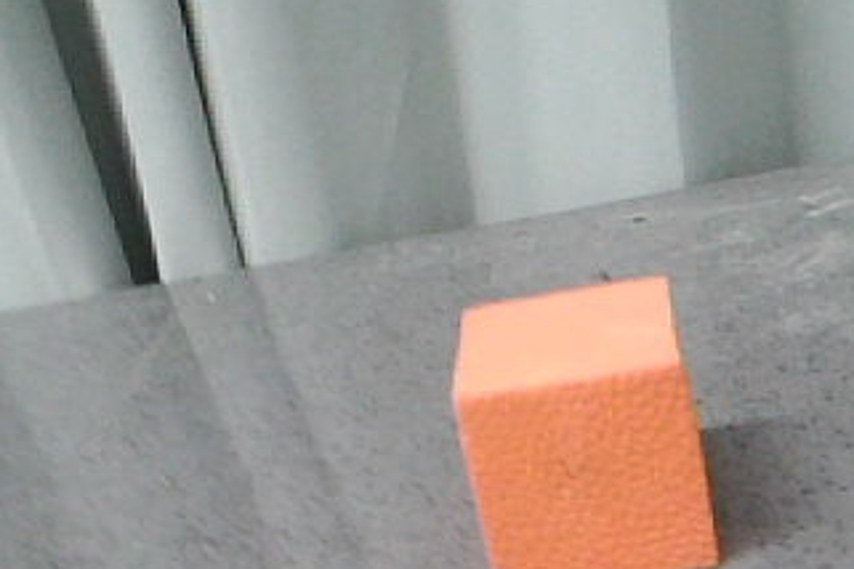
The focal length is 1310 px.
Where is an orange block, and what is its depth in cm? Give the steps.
Pixel: (575, 416)
Edge pixels: (466, 456), (694, 418)
Span in pixels = sqrt((694 - 466)^2 + (456 - 418)^2) = 231 px
Physical span: about 5.8 cm
Distance = focal length * physical span / span in pixels = 1310 * 5.8 / 231 = 32.9 cm
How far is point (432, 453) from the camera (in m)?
0.441
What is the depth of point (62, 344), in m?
0.623
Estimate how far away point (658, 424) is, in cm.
32.7
